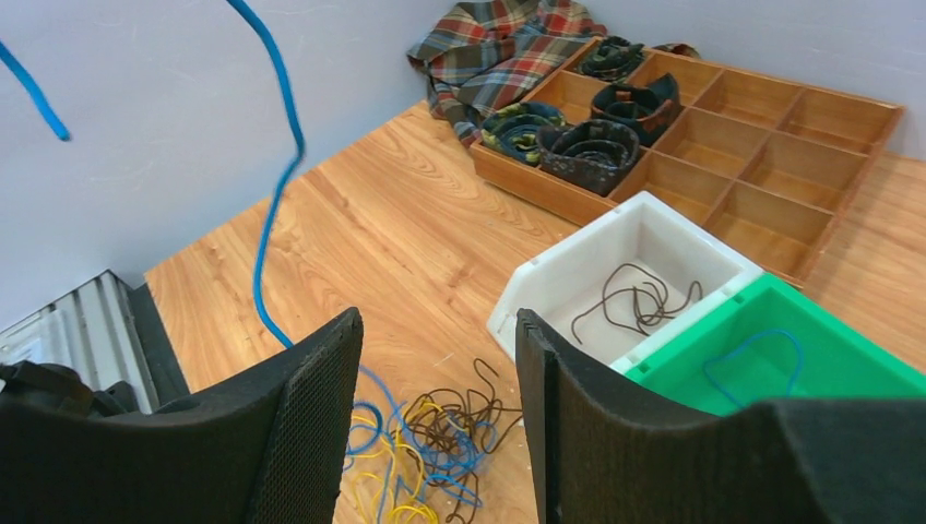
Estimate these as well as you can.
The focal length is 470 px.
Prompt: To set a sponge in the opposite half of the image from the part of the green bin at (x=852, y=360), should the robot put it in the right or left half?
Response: Left.

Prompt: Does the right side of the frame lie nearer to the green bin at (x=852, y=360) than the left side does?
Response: Yes.

